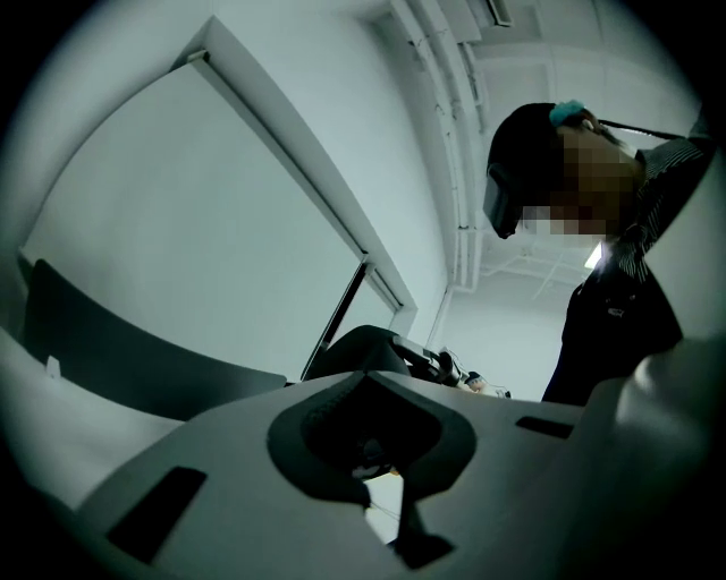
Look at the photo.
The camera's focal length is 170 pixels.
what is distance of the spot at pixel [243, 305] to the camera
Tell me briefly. Approximately 533 millimeters.
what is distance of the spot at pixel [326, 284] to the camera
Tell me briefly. About 840 millimeters.
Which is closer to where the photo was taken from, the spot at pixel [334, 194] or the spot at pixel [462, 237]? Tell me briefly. The spot at pixel [334, 194].
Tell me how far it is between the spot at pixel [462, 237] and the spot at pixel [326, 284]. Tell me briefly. Straight line: 1737 millimeters.
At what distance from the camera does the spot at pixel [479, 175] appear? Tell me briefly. 1122 millimeters, roughly.
